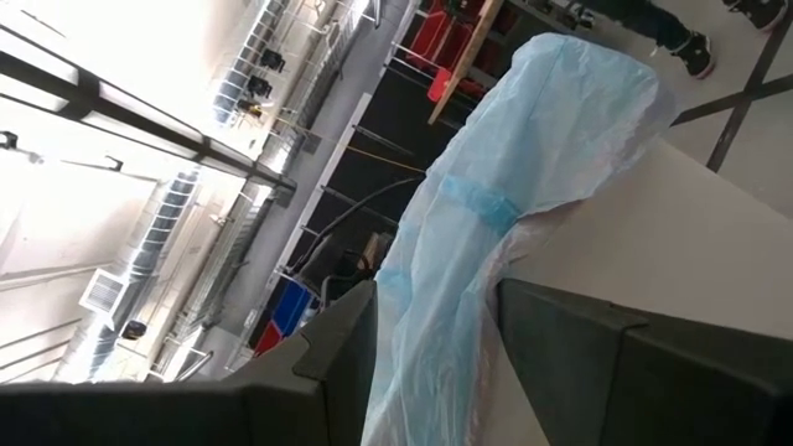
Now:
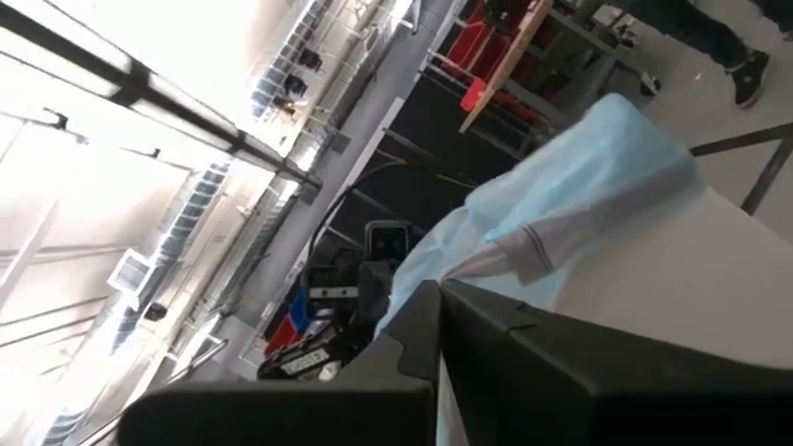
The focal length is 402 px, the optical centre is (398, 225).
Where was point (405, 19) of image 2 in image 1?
[366, 13]
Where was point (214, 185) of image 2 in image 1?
[184, 195]
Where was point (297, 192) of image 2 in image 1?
[272, 196]
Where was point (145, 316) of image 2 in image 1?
[123, 335]
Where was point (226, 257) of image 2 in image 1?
[203, 267]
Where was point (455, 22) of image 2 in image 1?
[416, 14]
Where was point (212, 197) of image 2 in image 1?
[183, 208]
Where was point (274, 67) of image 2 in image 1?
[235, 70]
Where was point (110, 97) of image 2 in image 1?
[59, 111]
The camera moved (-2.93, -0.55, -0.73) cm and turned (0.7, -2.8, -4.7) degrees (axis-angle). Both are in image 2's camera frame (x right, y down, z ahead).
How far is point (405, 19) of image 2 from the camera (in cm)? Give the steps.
Same point in image 1: (366, 13)
Lens distortion: small
Corrected for the turn = (366, 13) rotated by (-0.7, 2.8, 4.7) degrees = (403, 18)
Parallax in x = 403 - 405 = -2 px, too small to triangulate
Depth by eye ≈ 498.2 cm
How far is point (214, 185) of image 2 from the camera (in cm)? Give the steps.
Same point in image 1: (184, 195)
Lens distortion: small
Corrected for the turn = (184, 195) rotated by (-0.7, 2.8, 4.7) degrees = (212, 184)
Parallax in x = 212 - 214 = -2 px, too small to triangulate
Depth by eye ≈ 388.3 cm
